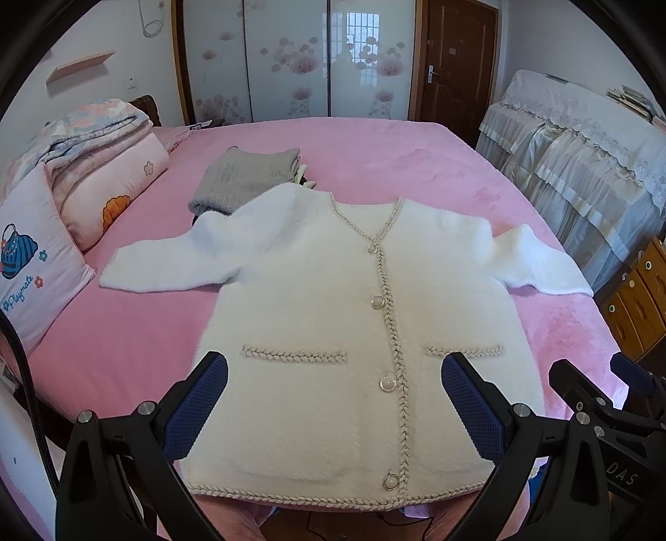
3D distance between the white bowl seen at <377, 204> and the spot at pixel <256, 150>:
not in the image
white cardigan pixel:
<354, 333>
